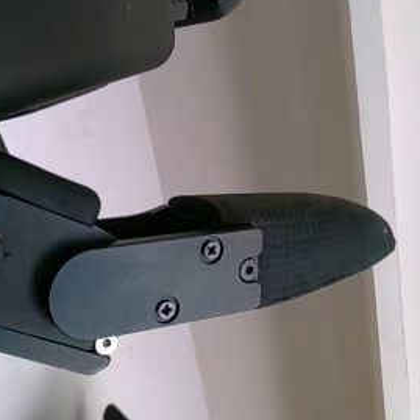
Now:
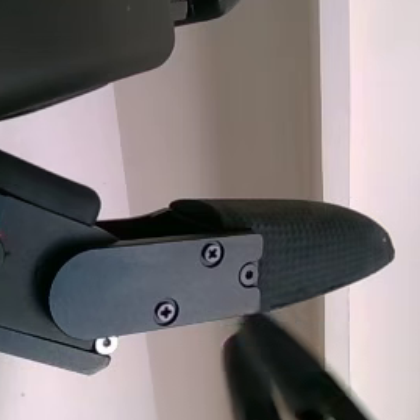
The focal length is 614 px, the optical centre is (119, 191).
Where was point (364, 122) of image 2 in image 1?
[401, 116]
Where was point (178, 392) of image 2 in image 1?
[229, 402]
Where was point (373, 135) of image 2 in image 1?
[412, 128]
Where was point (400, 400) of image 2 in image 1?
out of view
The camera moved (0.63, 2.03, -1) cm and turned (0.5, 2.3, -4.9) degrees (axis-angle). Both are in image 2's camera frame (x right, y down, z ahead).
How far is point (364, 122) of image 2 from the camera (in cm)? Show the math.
Match in image 1: (401, 116)
Lens distortion: small
With the camera's turn undone = (401, 116) rotated by (-0.5, -2.3, 4.9) degrees = (376, 146)
Shift in y = 146 - 122 = 24 px
Pixels from centre = 146 - 191 = -45 px
Depth = (focal length * move down - pixels from centre * move ahead) / shift = (614 * 2.03 - (-45) * (-1)) / 24 = (1246.42 - 45) / 24 = 1201.42 / 24 = 50.1 cm
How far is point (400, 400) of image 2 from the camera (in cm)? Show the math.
Match in image 1: out of view, so can't triangulate
Estimated depth: about 59.0 cm
